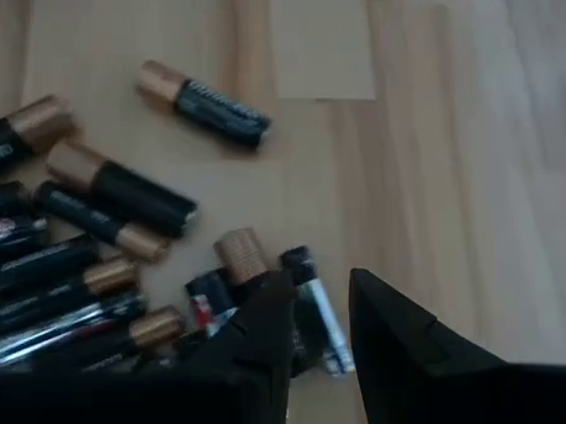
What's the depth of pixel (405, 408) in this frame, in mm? It's 68 millimeters away.
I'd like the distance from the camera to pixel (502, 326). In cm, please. That's 14.7 centimeters.
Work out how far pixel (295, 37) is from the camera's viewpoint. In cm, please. Around 16.7 centimeters.
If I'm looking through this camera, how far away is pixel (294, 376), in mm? 123 millimeters, roughly.
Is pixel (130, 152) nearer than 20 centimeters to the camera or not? Yes.
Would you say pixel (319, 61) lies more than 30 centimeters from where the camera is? No.
